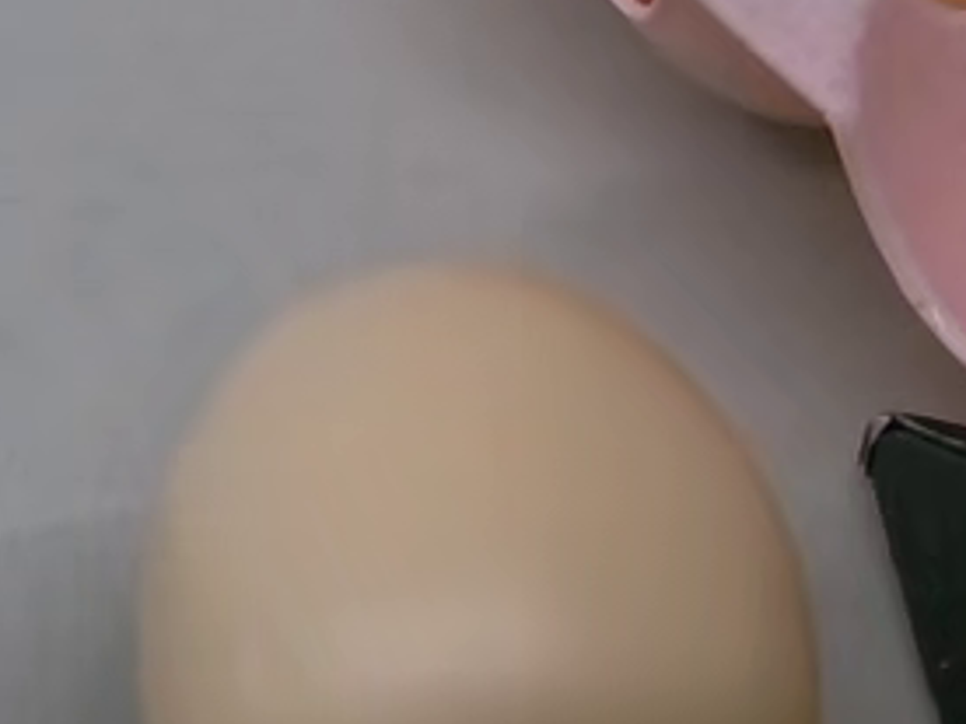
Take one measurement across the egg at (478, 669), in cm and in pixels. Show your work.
Real size ≈ 3.9 cm
Edges: (144, 718), (805, 623)
Apparent size = sqrt((805 - 144)^2 + (718 - 623)^2) = 668 px
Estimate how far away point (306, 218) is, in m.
0.130
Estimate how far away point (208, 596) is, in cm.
8.2
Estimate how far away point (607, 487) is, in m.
0.080
